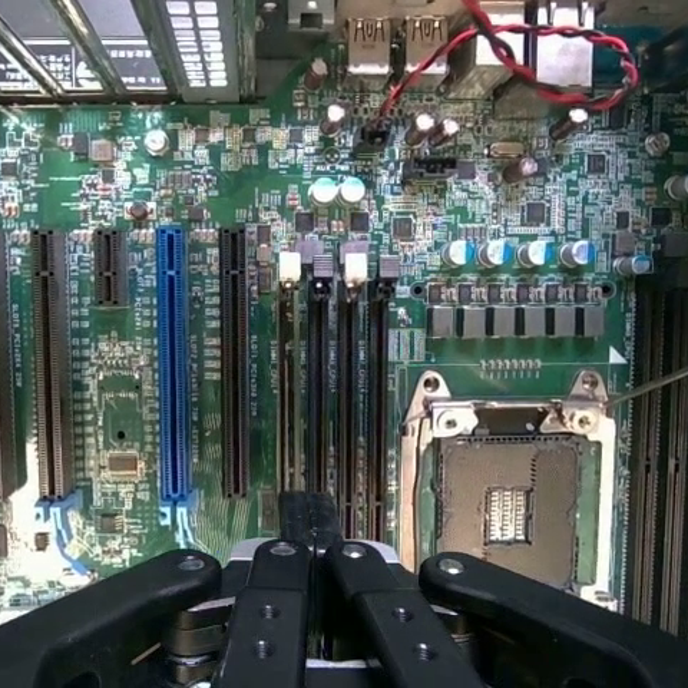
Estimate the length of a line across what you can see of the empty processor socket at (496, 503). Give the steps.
Real span ≈ 5.1 cm
Endpoints: (437, 497), (575, 512)
Apparent span = √((575 − 437)² + (512 − 497)²) = 139 px
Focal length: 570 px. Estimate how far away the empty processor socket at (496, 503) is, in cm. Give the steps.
Distance = focal length × real span ÷ apparent span = 570 × 5.1 ÷ 139 = 20.9 cm
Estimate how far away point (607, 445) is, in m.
0.200
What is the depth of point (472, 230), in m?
0.194
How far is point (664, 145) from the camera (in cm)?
19.3
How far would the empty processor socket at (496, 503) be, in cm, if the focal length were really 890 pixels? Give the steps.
Distance = focal length × real span ÷ apparent span = 890 × 5.1 ÷ 139 = 32.7 cm
